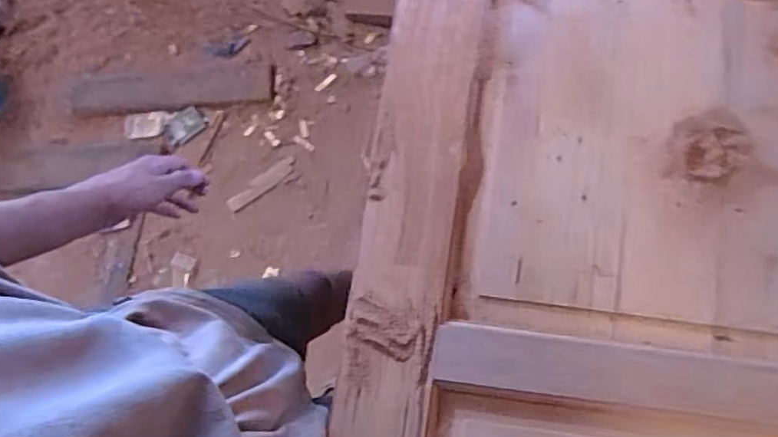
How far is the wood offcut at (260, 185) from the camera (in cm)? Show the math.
Edges: (227, 208), (295, 162)
Actual size ≈ 21.3 cm
Size in the image = sqrt((295 - 227)^2 + (208 - 162)^2) = 82 px
Focal length ≈ 580 px
Distance from the camera = focal length * actual size / size in the image = 580 * 21.3 / 82 = 150.7 cm
